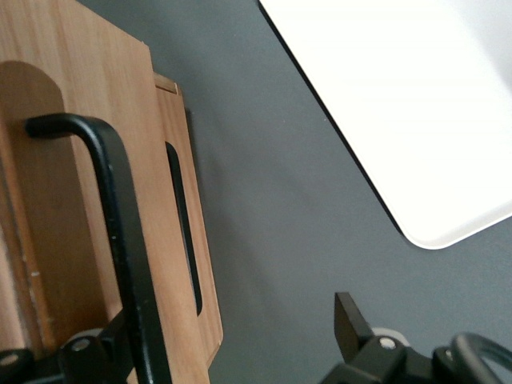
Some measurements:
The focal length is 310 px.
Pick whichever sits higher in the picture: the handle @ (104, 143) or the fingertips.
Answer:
the handle @ (104, 143)
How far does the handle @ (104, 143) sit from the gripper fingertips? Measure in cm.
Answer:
9.6 cm
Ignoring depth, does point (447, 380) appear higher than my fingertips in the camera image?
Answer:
no
